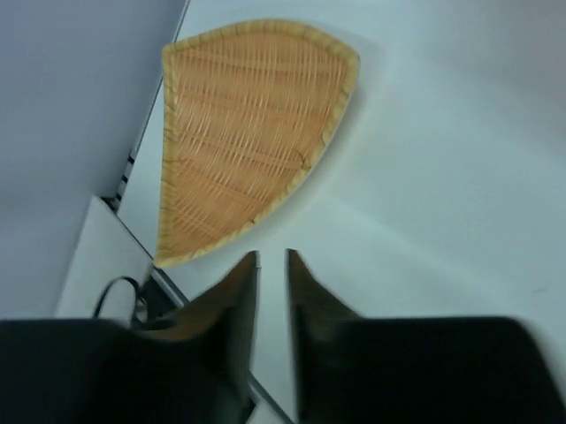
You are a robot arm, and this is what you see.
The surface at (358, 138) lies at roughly 10 inches from the camera.
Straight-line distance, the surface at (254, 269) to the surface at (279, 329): 7 inches.
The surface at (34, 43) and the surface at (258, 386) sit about 17 inches from each other.
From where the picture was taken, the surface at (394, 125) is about 9 inches away.
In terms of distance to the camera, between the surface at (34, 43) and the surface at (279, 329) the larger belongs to the surface at (34, 43).
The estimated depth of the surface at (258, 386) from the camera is 12 inches.
